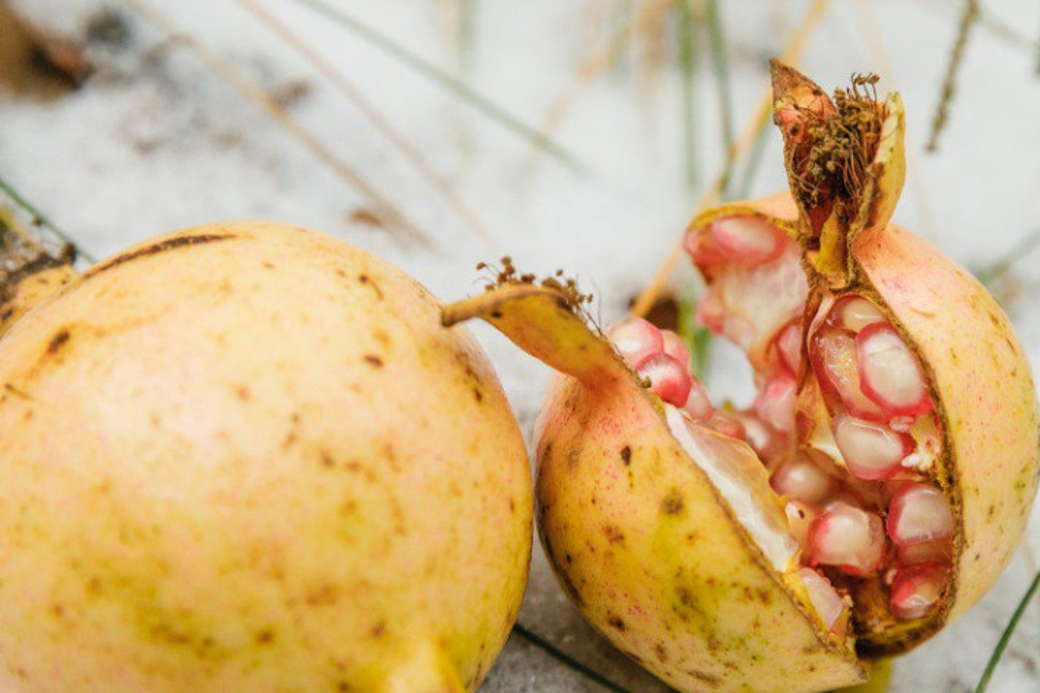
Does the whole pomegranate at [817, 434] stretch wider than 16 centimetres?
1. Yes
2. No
2. No
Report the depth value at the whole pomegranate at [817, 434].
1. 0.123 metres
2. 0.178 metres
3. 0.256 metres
3. 0.256 metres
